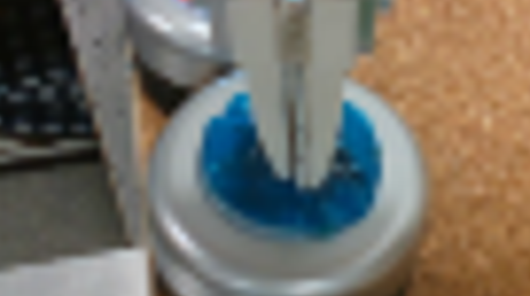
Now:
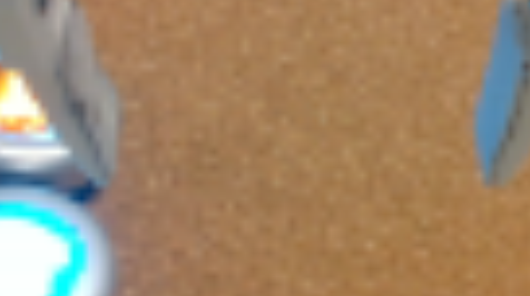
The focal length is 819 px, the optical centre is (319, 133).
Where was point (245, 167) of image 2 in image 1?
[509, 10]
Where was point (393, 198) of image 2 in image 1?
out of view
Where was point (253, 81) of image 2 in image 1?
out of view
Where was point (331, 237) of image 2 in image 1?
out of view
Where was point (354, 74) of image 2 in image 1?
out of view
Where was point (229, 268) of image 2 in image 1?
out of view
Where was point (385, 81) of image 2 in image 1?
out of view
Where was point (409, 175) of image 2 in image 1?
out of view
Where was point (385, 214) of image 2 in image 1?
out of view
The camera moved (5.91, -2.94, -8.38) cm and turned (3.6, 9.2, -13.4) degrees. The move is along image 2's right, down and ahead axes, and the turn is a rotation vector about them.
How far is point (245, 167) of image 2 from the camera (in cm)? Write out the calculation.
Match in image 1: (509, 10)
Lens distortion: small
With the camera's turn undone = (509, 10) rotated by (-3.6, -9.2, 13.4) degrees = (391, 95)
Parallax in x = 391 - 245 = 146 px
Pixels from centre = 391 - 319 = 72 px
Depth = (focal length * move right - pixels from centre * move ahead) / parallax = (819 * 5.91 - 72 * (-8.38)) / 146 = (4840.29 - (-603.36)) / 146 = 5443.65 / 146 = 37.3 cm
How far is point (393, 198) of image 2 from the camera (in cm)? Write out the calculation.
Match in image 1: out of view, so can't triangulate
Depth ~ 38.8 cm
